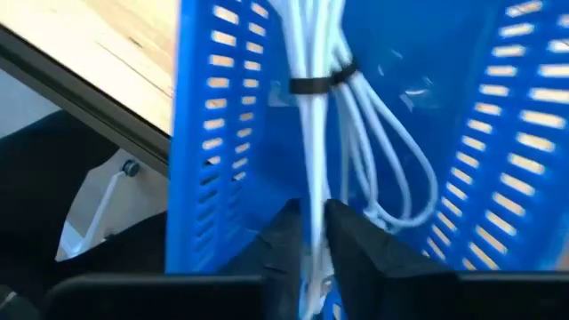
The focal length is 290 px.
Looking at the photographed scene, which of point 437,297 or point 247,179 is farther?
point 247,179

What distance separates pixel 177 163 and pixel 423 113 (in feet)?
0.363

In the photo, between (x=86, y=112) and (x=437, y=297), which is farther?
(x=86, y=112)

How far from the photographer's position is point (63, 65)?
15.6cm

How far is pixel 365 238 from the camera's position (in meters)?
0.072

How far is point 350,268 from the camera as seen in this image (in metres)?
0.076

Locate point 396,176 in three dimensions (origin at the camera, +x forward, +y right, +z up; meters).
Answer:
(0.142, 0.052, -0.008)

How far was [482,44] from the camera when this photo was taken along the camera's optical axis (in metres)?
0.124

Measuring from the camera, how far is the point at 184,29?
85mm

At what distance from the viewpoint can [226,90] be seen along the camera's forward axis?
0.112m

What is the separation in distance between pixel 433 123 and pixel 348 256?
0.090m

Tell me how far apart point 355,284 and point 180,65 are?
0.080 metres

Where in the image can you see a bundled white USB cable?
(313, 106)

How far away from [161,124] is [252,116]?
5.6 cm

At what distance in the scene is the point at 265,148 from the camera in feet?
0.499

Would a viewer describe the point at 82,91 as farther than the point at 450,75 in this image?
Yes

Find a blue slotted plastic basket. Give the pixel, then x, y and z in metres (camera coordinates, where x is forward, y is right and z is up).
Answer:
[214,133], at (0.110, -0.029, 0.010)

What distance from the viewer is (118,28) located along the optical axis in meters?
0.147

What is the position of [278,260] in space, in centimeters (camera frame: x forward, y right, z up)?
(6.2, -0.2, -2.1)
